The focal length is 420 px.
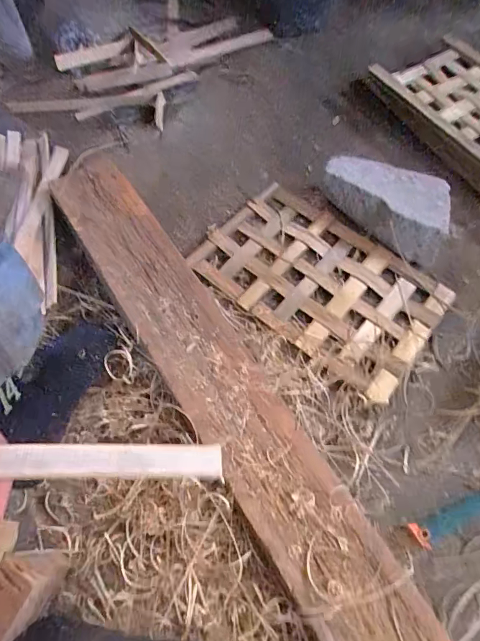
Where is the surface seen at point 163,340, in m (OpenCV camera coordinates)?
(-0.099, 0.026, 0.553)

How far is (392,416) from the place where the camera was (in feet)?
1.818

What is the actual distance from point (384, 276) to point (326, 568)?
0.408 meters

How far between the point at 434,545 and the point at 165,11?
1.103 meters

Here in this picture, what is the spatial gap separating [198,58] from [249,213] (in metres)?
0.421

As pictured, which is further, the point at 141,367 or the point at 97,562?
the point at 141,367

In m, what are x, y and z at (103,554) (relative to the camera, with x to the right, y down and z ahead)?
(-0.155, 0.264, 0.479)

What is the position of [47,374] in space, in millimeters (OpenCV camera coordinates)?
(-251, 70, 552)

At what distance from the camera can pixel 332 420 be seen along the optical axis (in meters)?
0.553

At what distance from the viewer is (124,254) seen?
613 mm

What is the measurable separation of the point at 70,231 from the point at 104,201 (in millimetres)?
70

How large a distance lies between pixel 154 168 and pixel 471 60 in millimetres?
649

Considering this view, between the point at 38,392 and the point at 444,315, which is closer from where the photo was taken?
the point at 38,392

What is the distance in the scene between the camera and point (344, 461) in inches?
20.95

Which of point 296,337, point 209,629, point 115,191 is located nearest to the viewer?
point 209,629

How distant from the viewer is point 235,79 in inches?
33.63

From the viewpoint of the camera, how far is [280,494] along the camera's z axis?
47.3 cm

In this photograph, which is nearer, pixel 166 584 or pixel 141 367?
pixel 166 584

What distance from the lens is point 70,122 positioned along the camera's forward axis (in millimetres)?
800

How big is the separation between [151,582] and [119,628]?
0.050 meters

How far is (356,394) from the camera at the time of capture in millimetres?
562

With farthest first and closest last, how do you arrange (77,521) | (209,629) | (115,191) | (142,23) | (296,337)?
(142,23), (115,191), (296,337), (77,521), (209,629)

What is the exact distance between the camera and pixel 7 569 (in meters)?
0.381
